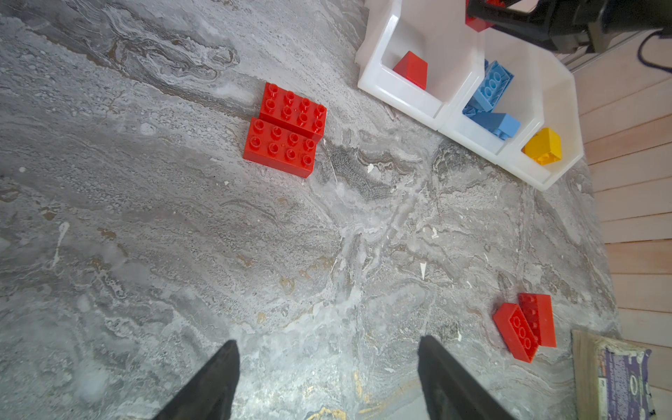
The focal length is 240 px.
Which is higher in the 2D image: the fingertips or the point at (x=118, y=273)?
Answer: The point at (x=118, y=273) is higher in the 2D image.
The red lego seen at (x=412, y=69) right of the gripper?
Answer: Yep
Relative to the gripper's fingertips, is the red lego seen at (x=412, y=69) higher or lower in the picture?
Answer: The red lego seen at (x=412, y=69) is higher in the picture.
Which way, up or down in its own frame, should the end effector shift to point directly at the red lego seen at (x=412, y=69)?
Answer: Move the gripper up.
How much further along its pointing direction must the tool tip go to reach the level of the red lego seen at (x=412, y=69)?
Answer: About 0.271 m, forward only.
